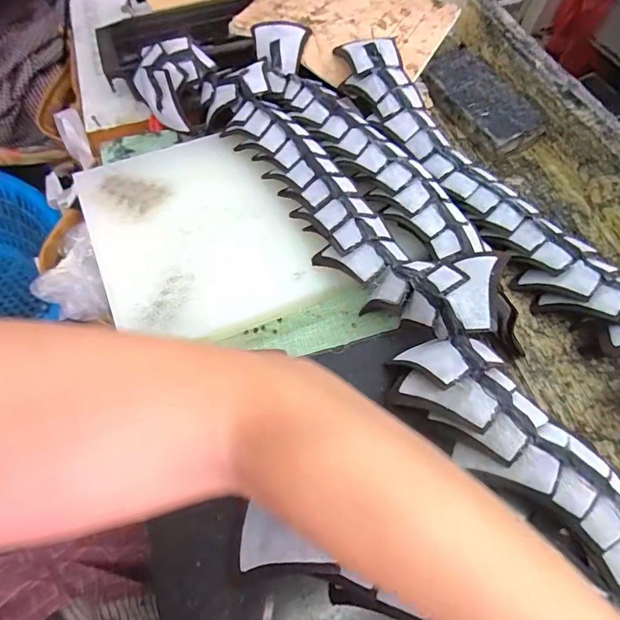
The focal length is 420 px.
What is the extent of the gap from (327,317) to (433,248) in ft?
0.402

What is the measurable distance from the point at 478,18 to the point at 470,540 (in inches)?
26.77

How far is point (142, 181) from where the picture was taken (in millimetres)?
468

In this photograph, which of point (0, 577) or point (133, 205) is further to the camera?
point (133, 205)

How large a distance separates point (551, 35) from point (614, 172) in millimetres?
2044

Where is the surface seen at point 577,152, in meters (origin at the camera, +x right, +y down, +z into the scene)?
(0.311, -0.183, 0.489)

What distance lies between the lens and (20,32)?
31.06 inches

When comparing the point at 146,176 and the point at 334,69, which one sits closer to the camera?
the point at 146,176

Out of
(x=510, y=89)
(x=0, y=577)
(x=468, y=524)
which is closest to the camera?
(x=468, y=524)

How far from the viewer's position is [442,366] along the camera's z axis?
0.306 meters

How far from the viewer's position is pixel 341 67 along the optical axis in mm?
538

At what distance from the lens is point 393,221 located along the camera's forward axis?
1.461 feet

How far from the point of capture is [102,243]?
41.7 centimetres

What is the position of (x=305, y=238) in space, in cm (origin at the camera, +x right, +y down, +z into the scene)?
(-0.5, -7.3, 43.1)

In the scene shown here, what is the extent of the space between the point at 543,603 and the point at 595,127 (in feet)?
1.604

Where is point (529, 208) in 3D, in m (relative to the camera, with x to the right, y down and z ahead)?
(0.227, -0.105, 0.436)

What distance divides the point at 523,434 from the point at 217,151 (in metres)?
0.424

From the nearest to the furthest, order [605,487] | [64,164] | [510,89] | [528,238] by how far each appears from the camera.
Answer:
[605,487] < [528,238] < [510,89] < [64,164]

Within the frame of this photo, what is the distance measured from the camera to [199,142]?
1.653 feet

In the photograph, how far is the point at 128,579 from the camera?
40.1cm

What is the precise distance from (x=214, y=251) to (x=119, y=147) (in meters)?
0.224

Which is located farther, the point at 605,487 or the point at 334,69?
the point at 334,69

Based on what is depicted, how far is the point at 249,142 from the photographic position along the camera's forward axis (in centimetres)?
47.7
